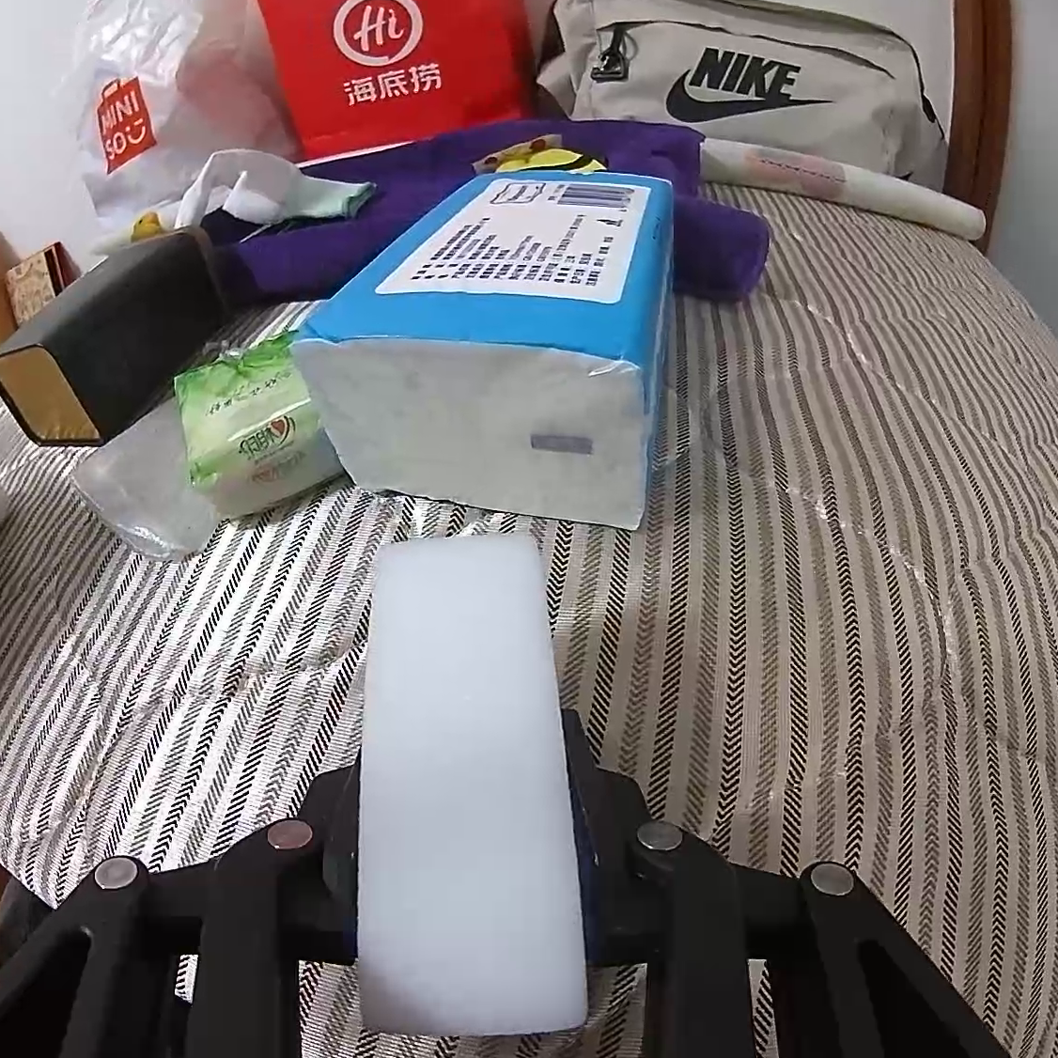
For the log: distance between the white foam block near x=464, y=767 and the green tissue packet near x=257, y=428?
4.8 inches
Before the grasp: does the white foam block near x=464, y=767 fit within a 2.8 inches grip aperture?
Yes
camera to the white foam block near x=464, y=767 distance pls
3.2 inches
whats closer to the camera the green tissue packet near x=257, y=428 or the blue tissue pack near x=511, y=353
The blue tissue pack
